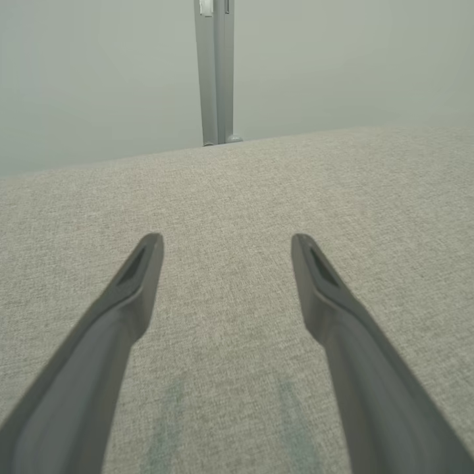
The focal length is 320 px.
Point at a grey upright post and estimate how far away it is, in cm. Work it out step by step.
Location: (215, 72)
Endpoints: (197, 73), (233, 71)
Size in pixels = √((233 − 197)² + (73 − 71)²) = 36 px
Actual size ≈ 7.1 cm
Depth = focal length × actual size ÷ size in pixels = 320 × 7.1 ÷ 36 = 63.1 cm
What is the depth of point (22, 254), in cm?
21.3
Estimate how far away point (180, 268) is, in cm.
19.7
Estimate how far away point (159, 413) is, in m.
0.135
